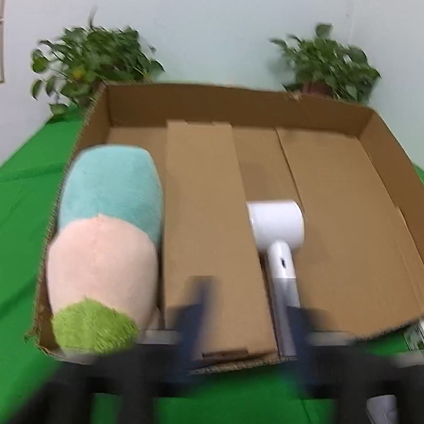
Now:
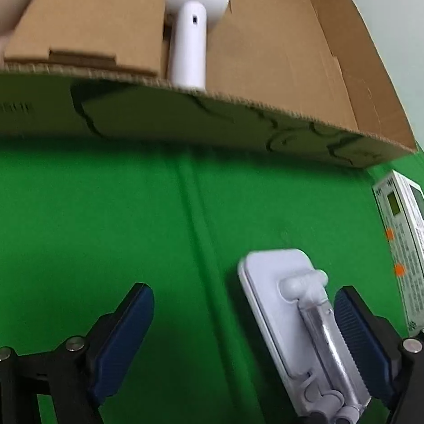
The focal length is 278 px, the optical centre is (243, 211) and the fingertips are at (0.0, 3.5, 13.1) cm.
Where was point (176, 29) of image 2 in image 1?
[270, 271]
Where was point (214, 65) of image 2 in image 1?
[304, 281]
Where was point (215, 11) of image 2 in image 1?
[295, 241]
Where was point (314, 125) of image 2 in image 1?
[400, 327]
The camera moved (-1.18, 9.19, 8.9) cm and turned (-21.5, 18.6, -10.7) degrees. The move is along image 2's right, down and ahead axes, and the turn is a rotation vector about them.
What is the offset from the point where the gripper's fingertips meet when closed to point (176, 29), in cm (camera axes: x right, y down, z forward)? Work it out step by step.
In image 1: (270, 271)
Lens distortion: too large to triangulate
Estimated depth ~ 17.4 cm
Right of the camera ~ -5.2 cm
Down from the camera ~ -13.8 cm
From the fingertips = (right, down, depth) - fingertips = (-5.2, -13.8, 17.4) - (0.0, 3.5, 13.1) = (-5.2, -17.3, 4.3) cm
If I closed now, would that point be between the fingertips? no
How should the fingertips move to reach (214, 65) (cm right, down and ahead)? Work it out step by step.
In image 1: (304, 281)
Lens distortion: too large to triangulate
Estimated depth ~ 22.3 cm
Right of the camera ~ -2.6 cm
Down from the camera ~ -13.0 cm
From the fingertips = (right, down, depth) - fingertips = (-2.6, -13.0, 22.3) - (0.0, 3.5, 13.1) = (-2.6, -16.5, 9.2) cm
If I closed now, would that point be between the fingertips? no
